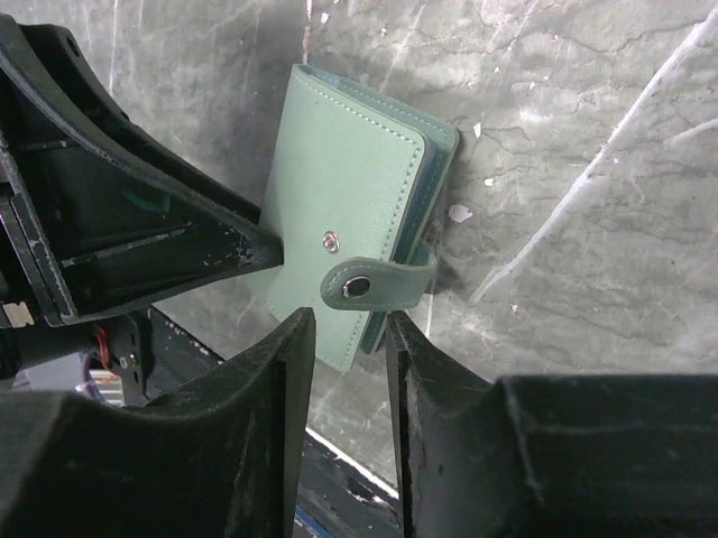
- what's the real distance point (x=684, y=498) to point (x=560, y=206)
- 11.8 cm
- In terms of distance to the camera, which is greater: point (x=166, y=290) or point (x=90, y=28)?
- Point (x=90, y=28)
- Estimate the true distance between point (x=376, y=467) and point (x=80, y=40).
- 34.5 cm
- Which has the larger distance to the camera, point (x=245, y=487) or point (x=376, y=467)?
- Point (x=376, y=467)
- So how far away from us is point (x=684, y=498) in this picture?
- 2.9 cm
